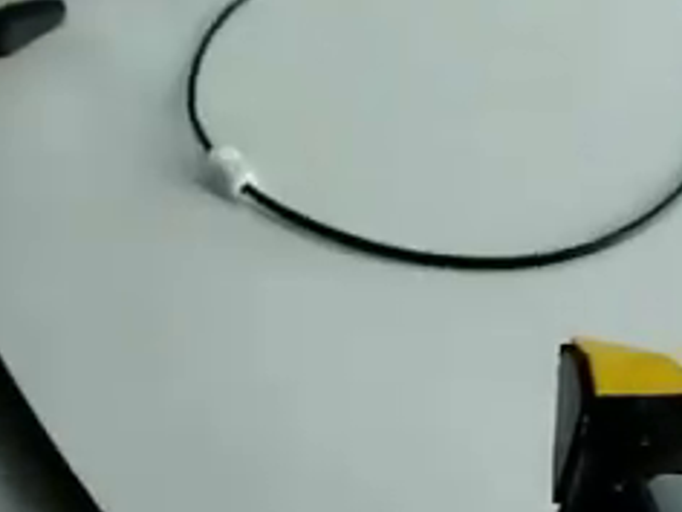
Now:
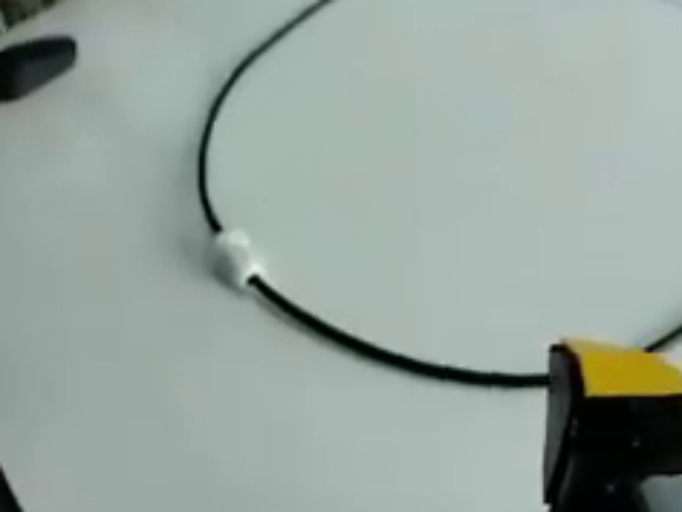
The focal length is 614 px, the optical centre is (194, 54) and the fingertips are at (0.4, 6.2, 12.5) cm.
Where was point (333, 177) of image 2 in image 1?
[315, 102]
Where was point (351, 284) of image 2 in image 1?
[336, 190]
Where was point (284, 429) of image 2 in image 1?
[282, 316]
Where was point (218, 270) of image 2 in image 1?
[211, 183]
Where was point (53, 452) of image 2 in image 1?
[60, 363]
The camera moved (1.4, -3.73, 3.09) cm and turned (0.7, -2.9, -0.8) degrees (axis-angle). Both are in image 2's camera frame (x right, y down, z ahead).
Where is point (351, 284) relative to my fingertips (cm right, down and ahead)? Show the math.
In image 1: (336, 190)
Lens distortion: too large to triangulate
Depth ~ 29.3 cm
Right of the camera ~ 8.1 cm
Down from the camera ~ 11.8 cm
Offset = (right, down, depth) - fingertips = (8.1, 11.8, 29.3) - (0.4, 6.2, 12.5) = (7.7, 5.6, 16.8) cm
Between the fingers? no
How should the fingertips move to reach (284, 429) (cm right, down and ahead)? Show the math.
In image 1: (282, 316)
Lens distortion: too large to triangulate
Depth ~ 23.2 cm
Right of the camera ~ 4.0 cm
Down from the camera ~ 16.5 cm
Offset = (right, down, depth) - fingertips = (4.0, 16.5, 23.2) - (0.4, 6.2, 12.5) = (3.6, 10.3, 10.7) cm
Between the fingers? no
